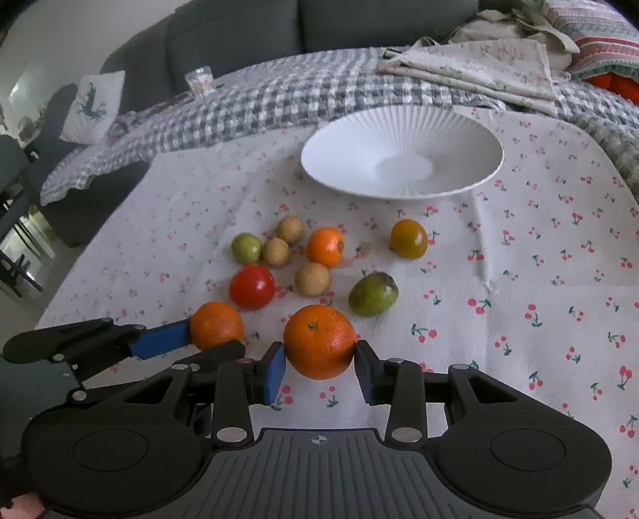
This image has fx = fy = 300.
Determine the physical width of the small tangerine located at [325, 247]. Use millimeters.

About 28 millimetres

is the green mango located at [374, 294] thinner than 14 millimetres across

No

Depth-wise, the grey checked blanket located at [258, 104] or the dark sofa located at [239, 36]: which comes first?

The grey checked blanket

What's the range from the camera to the red tomato located at [252, 287]? Use millimeters.

About 218 millimetres

